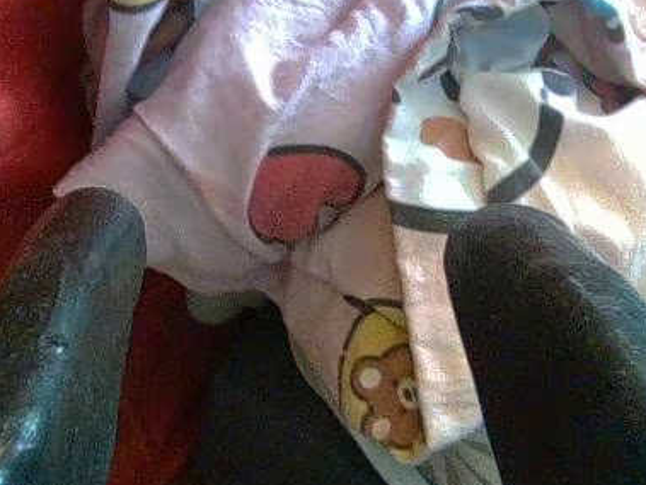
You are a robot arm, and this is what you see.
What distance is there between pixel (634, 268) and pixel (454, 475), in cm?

16.1 centimetres.

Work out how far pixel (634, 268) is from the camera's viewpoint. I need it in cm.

29.5 centimetres.

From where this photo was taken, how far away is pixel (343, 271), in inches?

12.6 inches.

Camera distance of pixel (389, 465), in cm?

42.1 centimetres.

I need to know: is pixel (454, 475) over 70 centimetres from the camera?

No.

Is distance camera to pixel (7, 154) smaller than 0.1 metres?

No.

